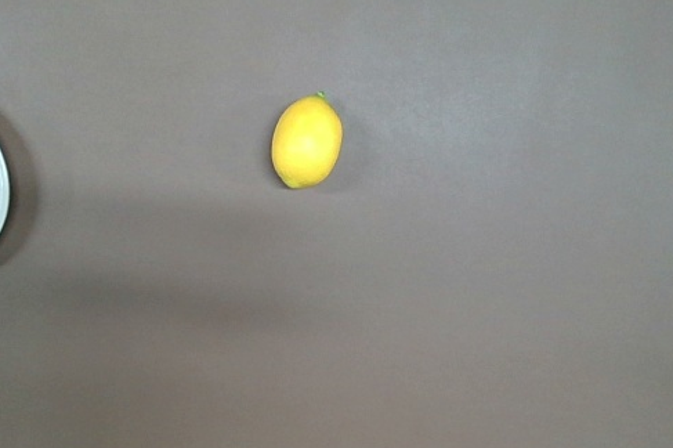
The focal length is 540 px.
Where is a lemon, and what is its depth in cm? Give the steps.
Position in the image: (308, 134)
Edges: (274, 164), (340, 120)
Size in the image = sqrt((340 - 274)^2 + (164 - 120)^2) = 79 px
Physical size: about 7.4 cm
Distance from the camera = focal length * physical size / size in the image = 540 * 7.4 / 79 = 50.6 cm
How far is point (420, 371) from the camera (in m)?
0.611
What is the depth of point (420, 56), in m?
0.527
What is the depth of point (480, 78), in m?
0.532
